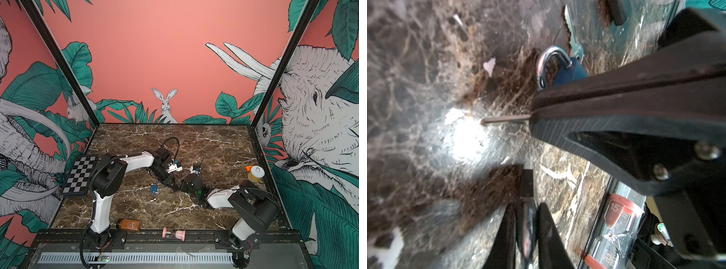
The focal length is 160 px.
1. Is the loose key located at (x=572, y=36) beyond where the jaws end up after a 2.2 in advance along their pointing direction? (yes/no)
Yes
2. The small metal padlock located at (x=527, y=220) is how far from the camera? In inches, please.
Its depth is about 3.1 in.
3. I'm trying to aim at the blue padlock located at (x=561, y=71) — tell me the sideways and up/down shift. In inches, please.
Jog 1.0 in to the right and 2.5 in up.
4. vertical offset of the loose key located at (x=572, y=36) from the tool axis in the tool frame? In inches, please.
Should be 3.3 in up.
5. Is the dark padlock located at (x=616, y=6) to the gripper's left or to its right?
I'd say right.
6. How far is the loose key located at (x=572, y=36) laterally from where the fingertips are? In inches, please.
Best guess: 1.4 in to the right.
